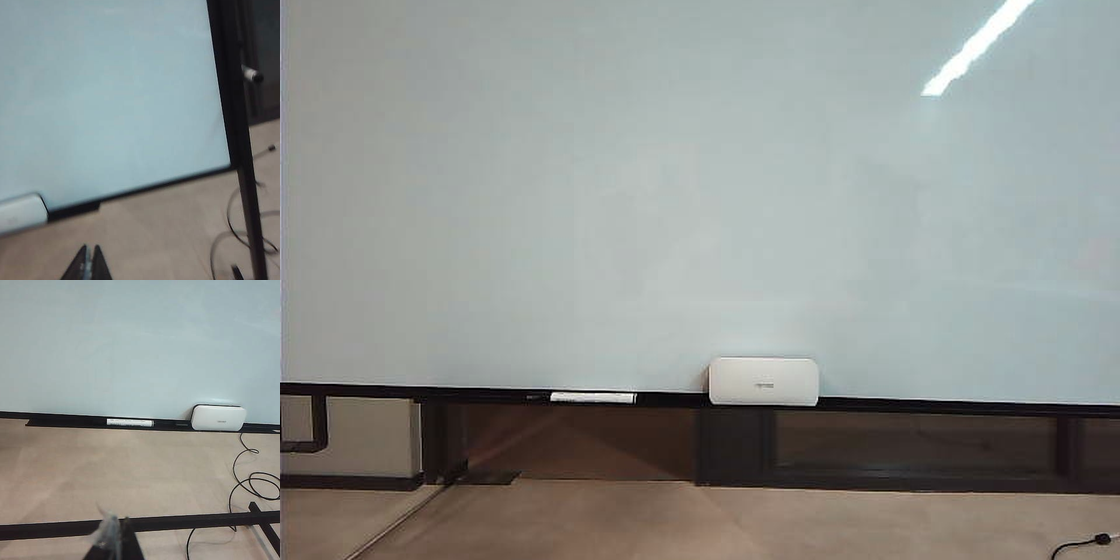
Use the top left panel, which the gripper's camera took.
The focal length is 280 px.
The distance from the fingertips to the small marker pen at (251, 73) is 44.2cm.
